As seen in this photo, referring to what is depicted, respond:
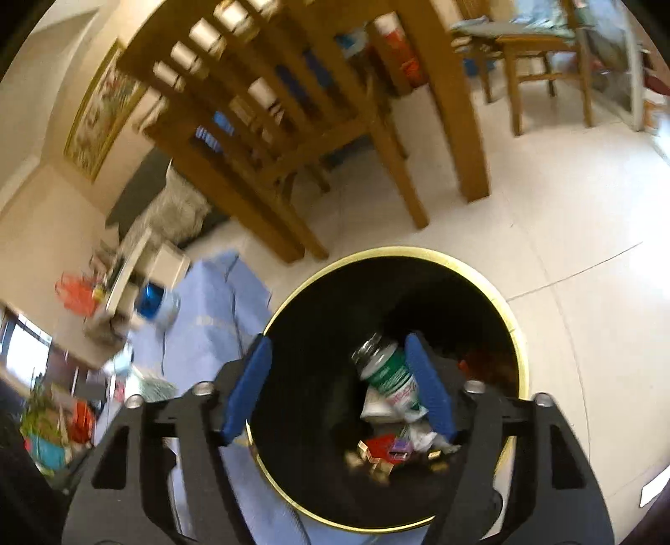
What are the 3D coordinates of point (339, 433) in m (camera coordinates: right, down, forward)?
(0.002, 0.216, 0.294)

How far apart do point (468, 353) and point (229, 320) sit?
284 millimetres

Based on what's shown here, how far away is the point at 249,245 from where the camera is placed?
4.172 ft

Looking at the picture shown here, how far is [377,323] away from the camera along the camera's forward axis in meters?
0.29

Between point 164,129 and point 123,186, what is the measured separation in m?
2.69

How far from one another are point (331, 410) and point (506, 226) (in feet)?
2.19

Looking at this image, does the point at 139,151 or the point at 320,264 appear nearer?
the point at 320,264

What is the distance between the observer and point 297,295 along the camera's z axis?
0.26 metres

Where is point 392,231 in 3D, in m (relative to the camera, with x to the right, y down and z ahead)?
(0.182, -0.128, 0.834)

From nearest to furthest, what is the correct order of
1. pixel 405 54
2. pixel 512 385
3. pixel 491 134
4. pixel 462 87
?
1. pixel 512 385
2. pixel 462 87
3. pixel 491 134
4. pixel 405 54

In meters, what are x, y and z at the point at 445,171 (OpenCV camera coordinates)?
(0.402, -0.369, 0.856)

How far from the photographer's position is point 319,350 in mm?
290

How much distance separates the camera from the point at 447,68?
1.335 ft

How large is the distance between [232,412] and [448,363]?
2.97 inches

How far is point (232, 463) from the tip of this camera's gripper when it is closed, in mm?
152

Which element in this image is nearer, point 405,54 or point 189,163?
point 189,163

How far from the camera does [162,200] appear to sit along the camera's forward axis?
5.114 feet

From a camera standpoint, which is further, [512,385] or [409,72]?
[409,72]

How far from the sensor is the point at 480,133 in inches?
21.14

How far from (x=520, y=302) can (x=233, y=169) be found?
897 millimetres

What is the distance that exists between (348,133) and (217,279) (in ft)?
1.41

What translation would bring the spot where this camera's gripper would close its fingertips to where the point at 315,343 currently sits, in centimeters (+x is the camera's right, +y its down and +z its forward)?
(-2.7, 4.7, 15.5)

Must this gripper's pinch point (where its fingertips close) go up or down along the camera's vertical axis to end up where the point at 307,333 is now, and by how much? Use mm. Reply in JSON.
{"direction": "down", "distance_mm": 32}

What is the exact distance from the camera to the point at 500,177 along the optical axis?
2.329 ft

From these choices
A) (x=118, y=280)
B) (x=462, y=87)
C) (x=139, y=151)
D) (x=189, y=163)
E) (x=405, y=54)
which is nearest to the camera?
(x=462, y=87)

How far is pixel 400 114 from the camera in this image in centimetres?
127.9

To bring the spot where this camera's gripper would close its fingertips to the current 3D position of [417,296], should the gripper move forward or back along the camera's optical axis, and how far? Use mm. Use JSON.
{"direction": "forward", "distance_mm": 120}
